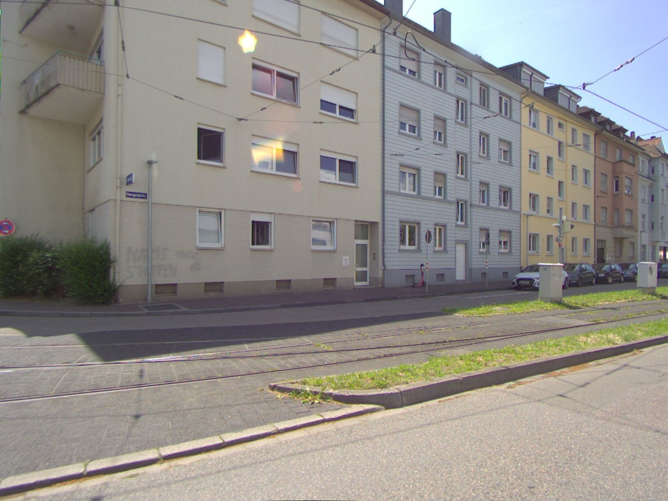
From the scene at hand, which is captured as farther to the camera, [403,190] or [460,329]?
[403,190]

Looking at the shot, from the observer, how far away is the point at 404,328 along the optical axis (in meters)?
8.95

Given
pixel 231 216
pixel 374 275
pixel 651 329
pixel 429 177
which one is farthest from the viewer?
pixel 429 177

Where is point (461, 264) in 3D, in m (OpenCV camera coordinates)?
(8.06, 0.88, 26.57)

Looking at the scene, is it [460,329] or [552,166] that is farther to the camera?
[552,166]

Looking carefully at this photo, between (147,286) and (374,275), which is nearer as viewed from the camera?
(147,286)

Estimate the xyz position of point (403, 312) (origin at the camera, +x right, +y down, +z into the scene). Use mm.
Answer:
(1833, 1589, 10974)

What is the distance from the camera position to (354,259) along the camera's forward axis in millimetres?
21193

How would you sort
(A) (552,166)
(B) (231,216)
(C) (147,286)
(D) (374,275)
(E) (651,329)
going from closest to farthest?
(E) (651,329) < (C) (147,286) < (B) (231,216) < (D) (374,275) < (A) (552,166)

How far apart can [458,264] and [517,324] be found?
673 inches

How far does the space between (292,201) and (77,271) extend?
847cm

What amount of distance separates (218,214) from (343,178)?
6712 mm

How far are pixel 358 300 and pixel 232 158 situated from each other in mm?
7141

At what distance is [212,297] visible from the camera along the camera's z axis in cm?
1399

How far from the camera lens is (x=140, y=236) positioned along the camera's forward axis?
1361cm

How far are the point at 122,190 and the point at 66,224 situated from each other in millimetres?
5363

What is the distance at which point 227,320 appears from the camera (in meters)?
9.90

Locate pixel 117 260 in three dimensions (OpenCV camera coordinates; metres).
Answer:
(-7.08, 0.31, 13.13)

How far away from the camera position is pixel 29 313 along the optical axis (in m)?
10.8

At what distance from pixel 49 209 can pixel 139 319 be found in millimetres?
9786

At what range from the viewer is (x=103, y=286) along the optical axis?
41.7ft

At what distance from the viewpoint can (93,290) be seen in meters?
12.7

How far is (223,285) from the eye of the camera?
15612mm
